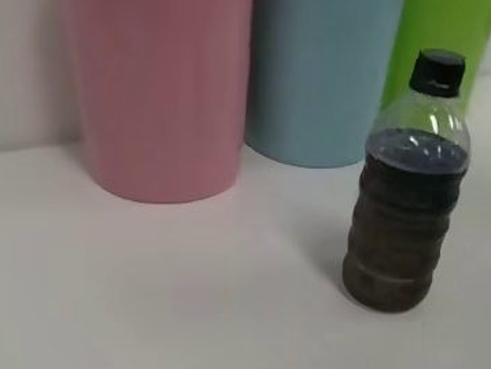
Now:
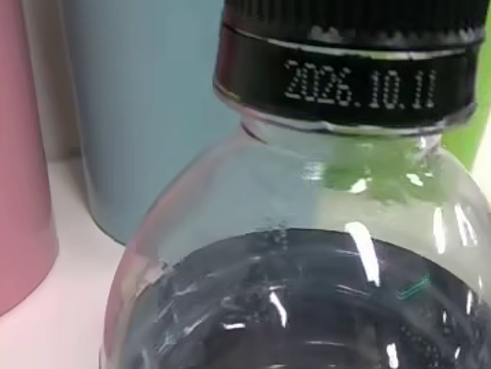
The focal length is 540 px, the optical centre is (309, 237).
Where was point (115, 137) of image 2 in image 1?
[278, 102]
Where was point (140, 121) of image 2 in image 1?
[294, 94]
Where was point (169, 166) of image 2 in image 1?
[306, 117]
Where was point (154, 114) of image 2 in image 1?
[302, 90]
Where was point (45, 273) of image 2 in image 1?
[241, 171]
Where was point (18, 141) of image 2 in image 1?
[243, 103]
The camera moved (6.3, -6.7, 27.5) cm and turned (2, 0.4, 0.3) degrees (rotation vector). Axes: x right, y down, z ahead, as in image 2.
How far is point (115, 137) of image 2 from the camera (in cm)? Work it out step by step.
Same point in image 1: (278, 102)
Lens distortion: small
With the camera's turn undone = (278, 102) rotated by (-2, -0.4, -0.3) degrees = (274, 122)
Parallax in x = 274 − 115 = 159 px
Pixels from centre = 274 − 309 = -35 px
Depth = (focal length × move right − pixels from centre × move ahead) ÷ parallax = (540 × 6.3 − (-35) × 27.5) ÷ 159 = (3402 − (-962.5)) ÷ 159 = 4364.5 ÷ 159 = 27.4 cm
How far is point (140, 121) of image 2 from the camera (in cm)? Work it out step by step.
Same point in image 1: (294, 94)
Lens distortion: small
With the camera's turn undone = (294, 94) rotated by (-2, -0.4, -0.3) degrees = (290, 114)
Parallax in x = 290 − 140 = 150 px
Pixels from centre = 290 − 309 = -19 px
Depth = (focal length × move right − pixels from centre × move ahead) ÷ parallax = (540 × 6.3 − (-19) × 27.5) ÷ 150 = (3402 − (-522.5)) ÷ 150 = 3924.5 ÷ 150 = 26.2 cm
